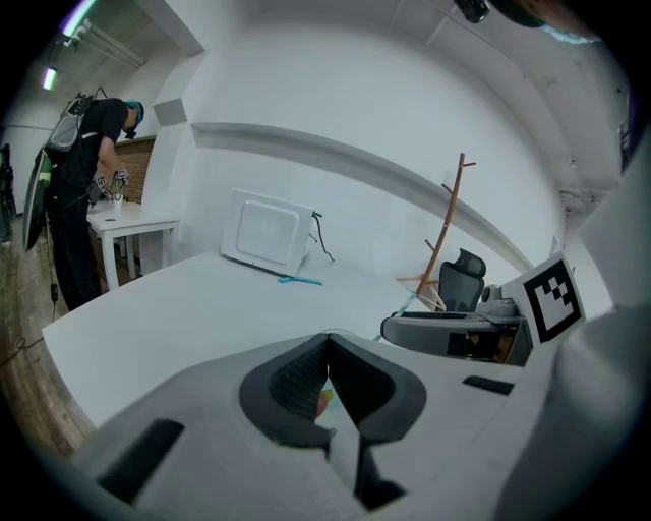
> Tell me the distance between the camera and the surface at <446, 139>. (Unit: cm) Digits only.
77.7
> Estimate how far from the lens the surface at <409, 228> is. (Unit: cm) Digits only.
106.4
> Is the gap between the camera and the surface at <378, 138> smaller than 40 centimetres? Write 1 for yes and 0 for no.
0
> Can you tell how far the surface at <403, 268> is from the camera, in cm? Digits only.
113.0
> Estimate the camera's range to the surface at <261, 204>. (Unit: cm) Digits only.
45.5
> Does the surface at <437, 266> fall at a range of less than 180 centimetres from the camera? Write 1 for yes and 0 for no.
1
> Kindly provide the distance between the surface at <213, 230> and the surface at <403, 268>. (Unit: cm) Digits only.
153.0
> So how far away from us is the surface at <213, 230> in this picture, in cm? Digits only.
104.5
